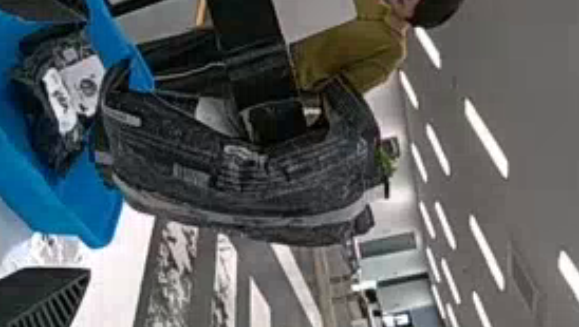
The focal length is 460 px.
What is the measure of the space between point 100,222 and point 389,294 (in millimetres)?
8203

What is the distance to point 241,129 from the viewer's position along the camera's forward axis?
20.3 cm

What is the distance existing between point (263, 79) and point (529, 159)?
5.093m

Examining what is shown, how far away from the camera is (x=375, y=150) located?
0.193m

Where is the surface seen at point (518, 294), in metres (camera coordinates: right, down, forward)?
(2.759, 1.579, 5.834)

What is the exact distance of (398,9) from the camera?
180.4 cm

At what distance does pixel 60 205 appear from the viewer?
1.343ft

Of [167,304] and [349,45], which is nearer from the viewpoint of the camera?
[349,45]

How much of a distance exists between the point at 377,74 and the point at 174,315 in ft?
5.170

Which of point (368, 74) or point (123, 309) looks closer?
point (123, 309)

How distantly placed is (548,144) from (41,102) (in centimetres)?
455.3

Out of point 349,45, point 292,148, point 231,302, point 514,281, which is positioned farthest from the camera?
point 514,281

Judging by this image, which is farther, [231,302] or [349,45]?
[231,302]

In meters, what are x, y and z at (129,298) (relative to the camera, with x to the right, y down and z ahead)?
(-0.217, 0.184, 0.617)

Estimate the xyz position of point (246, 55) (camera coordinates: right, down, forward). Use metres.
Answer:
(-0.019, -0.048, 0.200)

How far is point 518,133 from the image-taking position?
477.7 cm

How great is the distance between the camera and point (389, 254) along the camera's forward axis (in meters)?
8.399

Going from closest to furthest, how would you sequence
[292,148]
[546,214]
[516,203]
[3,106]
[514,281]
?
[292,148] < [3,106] < [546,214] < [516,203] < [514,281]

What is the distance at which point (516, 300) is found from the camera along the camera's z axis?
5.939 m

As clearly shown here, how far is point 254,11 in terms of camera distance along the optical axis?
0.200 m

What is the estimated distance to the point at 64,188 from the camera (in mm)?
514

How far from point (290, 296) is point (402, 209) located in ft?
12.821

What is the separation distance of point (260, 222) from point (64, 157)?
40.0cm
